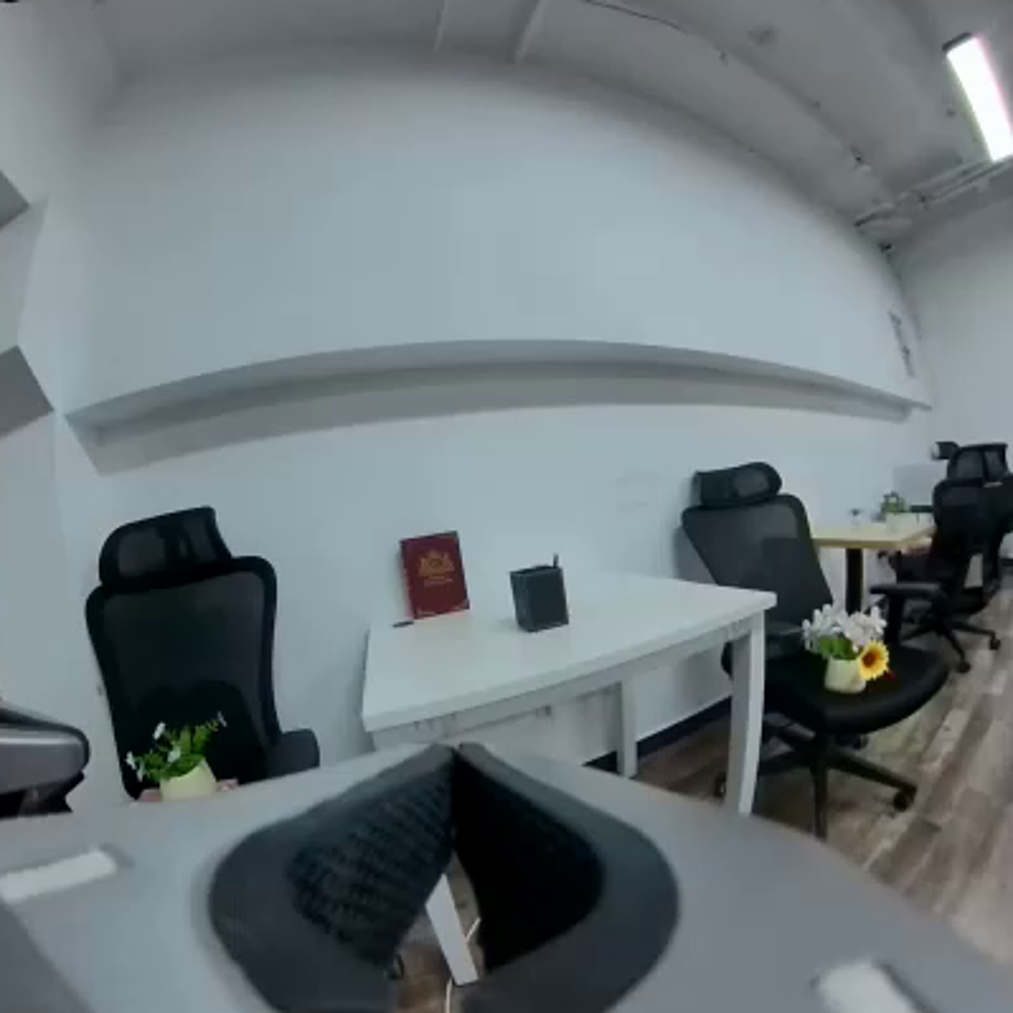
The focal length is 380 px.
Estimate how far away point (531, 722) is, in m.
1.19
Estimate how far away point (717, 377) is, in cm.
137.8
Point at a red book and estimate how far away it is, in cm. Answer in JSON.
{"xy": [432, 575], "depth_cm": 104.1}
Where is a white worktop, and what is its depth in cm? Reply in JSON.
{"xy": [633, 628], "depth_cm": 65.3}
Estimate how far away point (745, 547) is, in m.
1.17
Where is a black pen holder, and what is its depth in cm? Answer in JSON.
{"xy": [539, 595], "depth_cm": 73.7}
